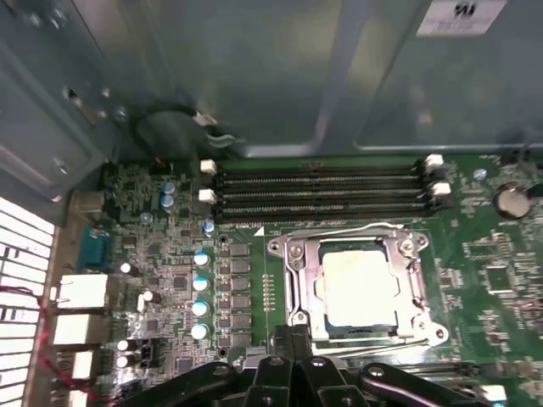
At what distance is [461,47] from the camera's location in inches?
5.98

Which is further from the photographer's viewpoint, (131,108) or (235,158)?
(235,158)

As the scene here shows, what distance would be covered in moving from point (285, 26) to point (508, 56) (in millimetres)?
108

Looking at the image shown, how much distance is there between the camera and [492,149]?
239mm

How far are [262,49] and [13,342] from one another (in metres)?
0.170

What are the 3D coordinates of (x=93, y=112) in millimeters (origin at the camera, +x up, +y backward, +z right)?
(47, -164, -87)

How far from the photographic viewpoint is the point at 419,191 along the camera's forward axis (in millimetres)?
226

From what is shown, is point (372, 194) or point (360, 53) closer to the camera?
point (360, 53)

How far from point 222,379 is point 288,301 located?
4.04 inches

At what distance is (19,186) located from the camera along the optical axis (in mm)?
149

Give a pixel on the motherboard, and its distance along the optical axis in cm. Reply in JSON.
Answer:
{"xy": [170, 271], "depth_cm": 20.7}

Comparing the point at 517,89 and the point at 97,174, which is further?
the point at 97,174

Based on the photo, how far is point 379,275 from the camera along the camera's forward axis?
7.93 inches

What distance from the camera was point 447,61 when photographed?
0.160 metres

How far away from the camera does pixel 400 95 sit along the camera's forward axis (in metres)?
0.182

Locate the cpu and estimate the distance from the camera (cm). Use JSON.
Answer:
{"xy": [361, 283], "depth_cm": 19.9}

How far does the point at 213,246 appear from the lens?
8.40 inches

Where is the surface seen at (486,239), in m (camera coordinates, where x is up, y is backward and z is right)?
(-0.021, -0.219, 0.142)

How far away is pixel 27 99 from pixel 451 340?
0.795ft
